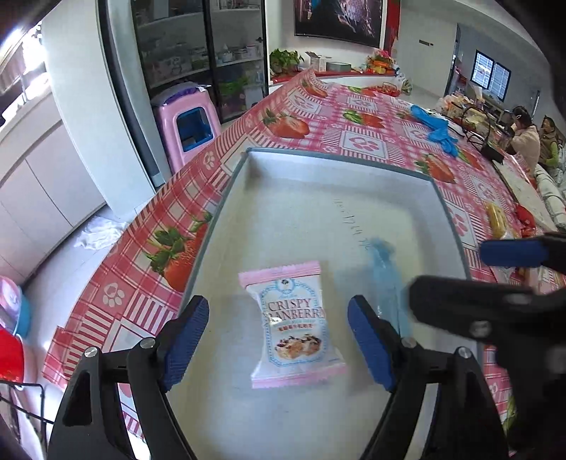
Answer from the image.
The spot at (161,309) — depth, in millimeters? approx. 143 millimeters
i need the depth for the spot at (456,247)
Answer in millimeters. approx. 140 millimeters
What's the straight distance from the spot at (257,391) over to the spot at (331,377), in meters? approx. 0.049 meters
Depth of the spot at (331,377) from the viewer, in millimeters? approx. 118 millimeters
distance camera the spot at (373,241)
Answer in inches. approx. 7.0 inches
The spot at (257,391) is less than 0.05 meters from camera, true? no
